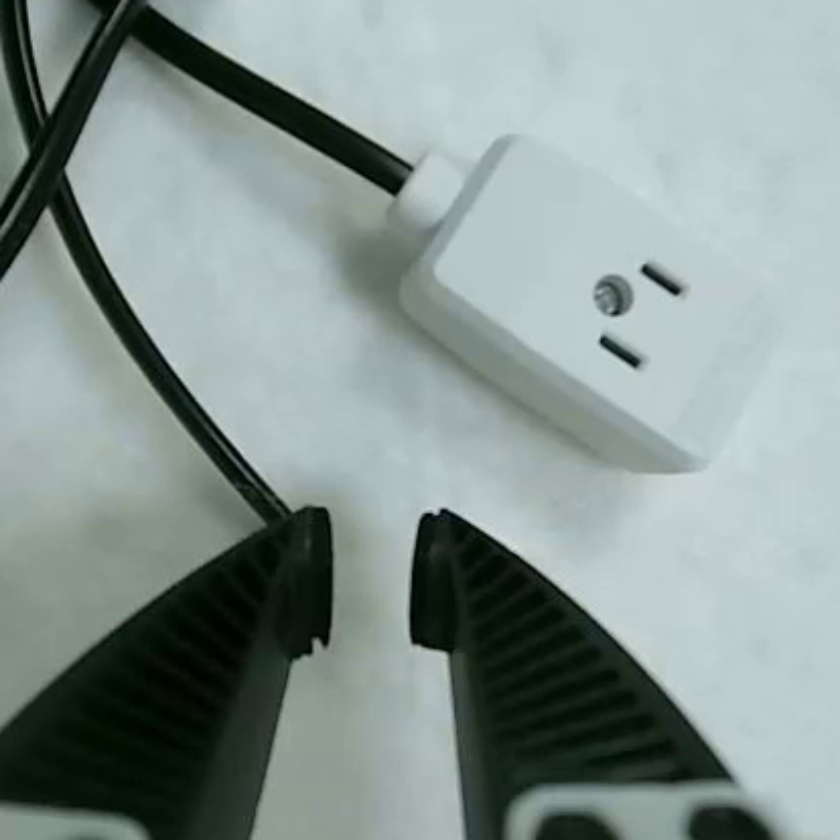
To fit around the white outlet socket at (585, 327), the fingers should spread 38 millimeters.
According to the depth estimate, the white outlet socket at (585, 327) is 145 millimeters from the camera.
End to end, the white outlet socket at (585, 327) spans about 56 millimeters.
